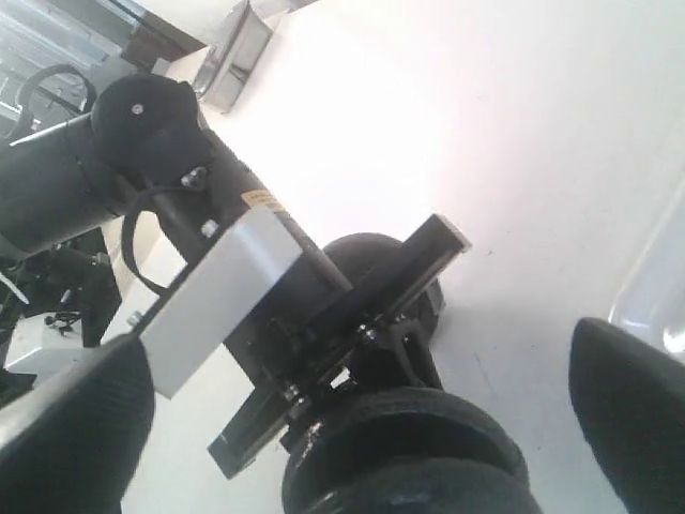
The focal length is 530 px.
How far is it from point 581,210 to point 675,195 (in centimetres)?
4.8

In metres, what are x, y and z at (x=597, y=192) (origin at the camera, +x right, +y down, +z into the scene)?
(0.149, -0.024, 0.309)

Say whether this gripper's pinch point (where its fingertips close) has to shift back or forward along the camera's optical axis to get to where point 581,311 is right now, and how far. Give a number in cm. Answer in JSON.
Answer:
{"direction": "forward", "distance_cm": 16.0}

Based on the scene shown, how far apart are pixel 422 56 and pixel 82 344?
1101 millimetres

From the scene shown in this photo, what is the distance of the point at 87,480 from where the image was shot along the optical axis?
0.071m

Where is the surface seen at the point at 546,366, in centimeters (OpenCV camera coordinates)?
(10.7, 6.9, 27.8)

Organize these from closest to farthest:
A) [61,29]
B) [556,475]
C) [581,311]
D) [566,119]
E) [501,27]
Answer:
1. [556,475]
2. [581,311]
3. [566,119]
4. [501,27]
5. [61,29]

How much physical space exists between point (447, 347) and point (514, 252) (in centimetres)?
7.2

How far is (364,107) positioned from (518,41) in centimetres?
16.3

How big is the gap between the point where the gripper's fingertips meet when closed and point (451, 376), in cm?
21.0

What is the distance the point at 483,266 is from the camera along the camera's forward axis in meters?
0.339

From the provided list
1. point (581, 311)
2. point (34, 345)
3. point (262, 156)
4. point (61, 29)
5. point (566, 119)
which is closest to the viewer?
point (581, 311)

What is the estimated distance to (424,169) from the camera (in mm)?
419

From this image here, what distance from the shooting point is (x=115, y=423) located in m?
0.081

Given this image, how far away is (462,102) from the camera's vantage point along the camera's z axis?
42.7 cm

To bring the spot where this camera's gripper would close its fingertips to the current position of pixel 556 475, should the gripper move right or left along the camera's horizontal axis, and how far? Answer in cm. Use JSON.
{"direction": "right", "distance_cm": 3.5}

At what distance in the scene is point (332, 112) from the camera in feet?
1.896

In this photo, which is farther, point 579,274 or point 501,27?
point 501,27

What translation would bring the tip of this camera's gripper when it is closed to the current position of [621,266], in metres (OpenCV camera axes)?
(0.147, -0.015, 0.158)

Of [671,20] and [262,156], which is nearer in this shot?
[671,20]

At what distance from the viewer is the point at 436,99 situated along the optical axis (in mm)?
454

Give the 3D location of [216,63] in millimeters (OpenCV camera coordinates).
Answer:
(-182, -250, 777)

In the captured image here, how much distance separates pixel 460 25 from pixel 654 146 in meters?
0.245

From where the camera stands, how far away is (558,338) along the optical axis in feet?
0.927

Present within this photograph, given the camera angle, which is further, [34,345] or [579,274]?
[34,345]

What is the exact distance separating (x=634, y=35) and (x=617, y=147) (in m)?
0.087

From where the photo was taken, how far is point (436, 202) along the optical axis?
0.390 metres
